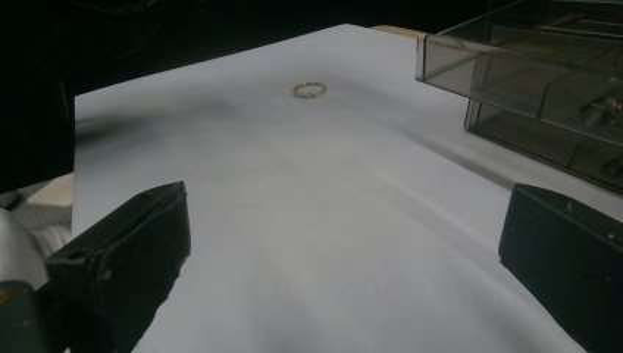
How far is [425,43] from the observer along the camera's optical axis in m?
0.19

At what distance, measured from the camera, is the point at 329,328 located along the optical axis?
0.15 metres

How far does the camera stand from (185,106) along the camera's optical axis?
392 millimetres

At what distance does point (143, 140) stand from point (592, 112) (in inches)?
14.03

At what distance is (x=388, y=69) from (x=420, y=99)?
0.330 ft

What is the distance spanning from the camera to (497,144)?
0.26 metres

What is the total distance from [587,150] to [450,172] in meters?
0.08

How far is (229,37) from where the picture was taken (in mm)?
588

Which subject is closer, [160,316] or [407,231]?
[160,316]

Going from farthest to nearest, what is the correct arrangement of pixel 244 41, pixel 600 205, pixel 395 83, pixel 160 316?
pixel 244 41 > pixel 395 83 > pixel 600 205 > pixel 160 316

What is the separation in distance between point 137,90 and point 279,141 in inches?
11.36

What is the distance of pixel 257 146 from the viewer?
0.30 metres

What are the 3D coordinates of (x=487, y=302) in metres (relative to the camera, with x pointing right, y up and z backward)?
(0.086, -0.062, -0.156)

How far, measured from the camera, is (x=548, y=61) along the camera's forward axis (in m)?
0.14

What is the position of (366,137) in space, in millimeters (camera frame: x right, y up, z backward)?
(51, 35, -291)

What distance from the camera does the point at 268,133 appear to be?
31.7cm

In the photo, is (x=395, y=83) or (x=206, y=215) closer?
(x=206, y=215)

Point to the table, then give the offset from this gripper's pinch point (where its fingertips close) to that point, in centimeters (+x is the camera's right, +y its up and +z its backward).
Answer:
[294,221], offset (-2.0, -2.4, -10.3)
